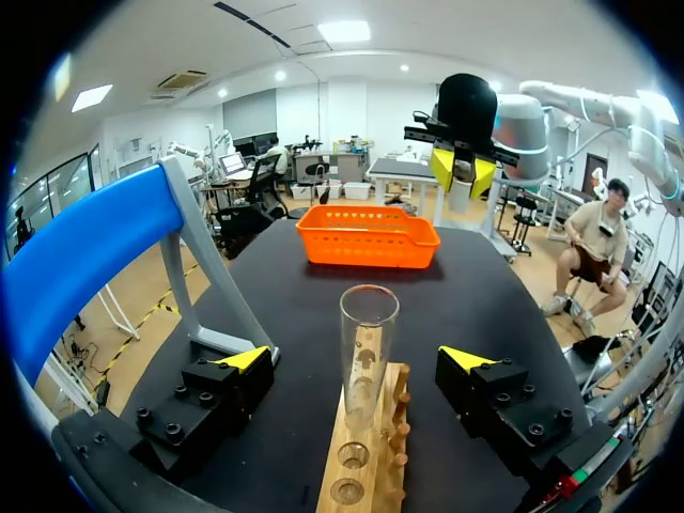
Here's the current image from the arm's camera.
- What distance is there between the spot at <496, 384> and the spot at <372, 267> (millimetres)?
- Roughly 418 millimetres in a straight line.
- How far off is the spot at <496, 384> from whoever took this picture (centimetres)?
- It's 6.2 centimetres away.
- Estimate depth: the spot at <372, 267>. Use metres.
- It's roughly 0.478 metres from the lens.
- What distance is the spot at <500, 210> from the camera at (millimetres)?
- I'd say 3246 millimetres.
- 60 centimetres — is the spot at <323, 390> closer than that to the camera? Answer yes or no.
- yes
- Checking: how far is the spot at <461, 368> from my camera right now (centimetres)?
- Somewhere near 8.0 centimetres.
